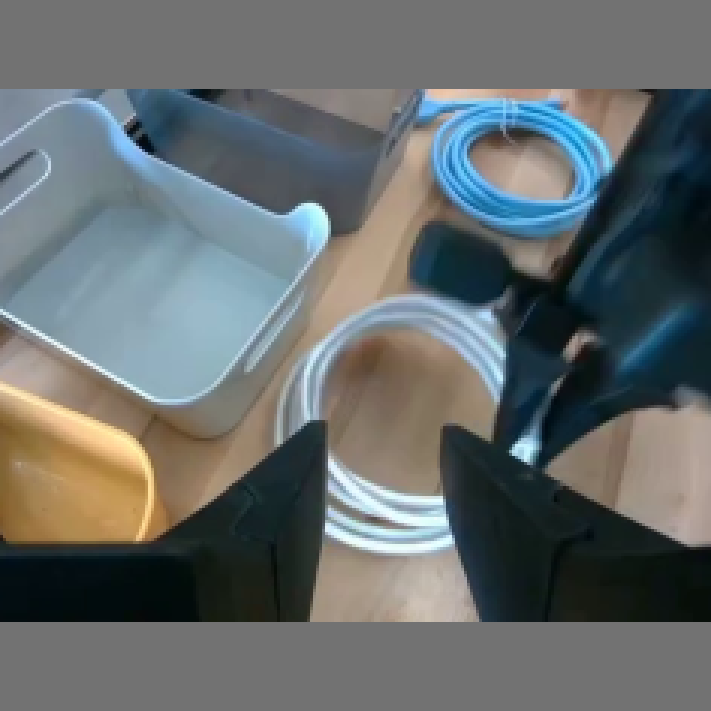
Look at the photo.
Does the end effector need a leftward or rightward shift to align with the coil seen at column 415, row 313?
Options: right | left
right

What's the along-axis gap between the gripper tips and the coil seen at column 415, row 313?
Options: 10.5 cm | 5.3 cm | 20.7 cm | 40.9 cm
20.7 cm

